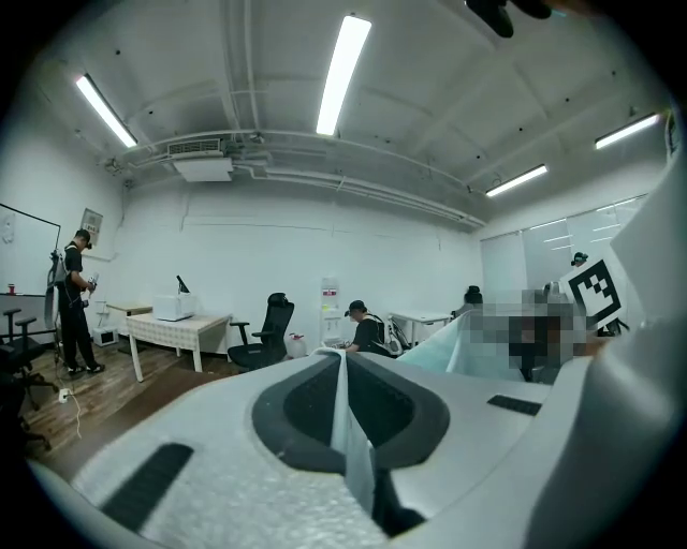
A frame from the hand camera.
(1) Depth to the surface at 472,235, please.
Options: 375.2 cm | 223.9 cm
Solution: 375.2 cm
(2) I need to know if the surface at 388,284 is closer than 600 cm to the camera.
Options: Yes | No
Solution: Yes
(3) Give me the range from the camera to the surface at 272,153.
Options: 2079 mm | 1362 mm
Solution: 2079 mm
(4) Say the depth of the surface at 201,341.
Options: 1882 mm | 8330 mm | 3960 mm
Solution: 1882 mm
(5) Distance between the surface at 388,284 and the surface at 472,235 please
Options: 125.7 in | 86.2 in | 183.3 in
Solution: 125.7 in
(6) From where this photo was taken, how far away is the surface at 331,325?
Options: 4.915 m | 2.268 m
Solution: 2.268 m
